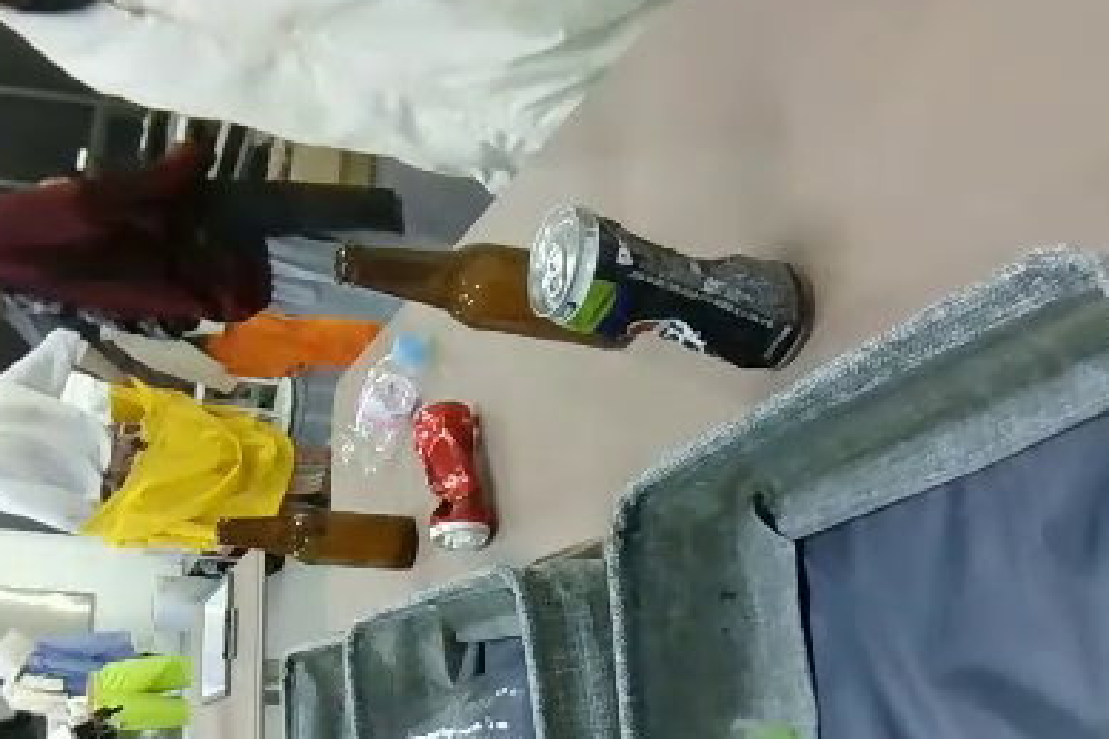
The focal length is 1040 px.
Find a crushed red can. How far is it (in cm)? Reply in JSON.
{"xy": [463, 523], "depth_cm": 82.4}
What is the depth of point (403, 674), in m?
0.811
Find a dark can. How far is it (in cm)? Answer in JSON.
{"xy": [602, 281], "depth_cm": 44.7}
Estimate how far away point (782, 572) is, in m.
0.470
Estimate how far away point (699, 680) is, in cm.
47.6
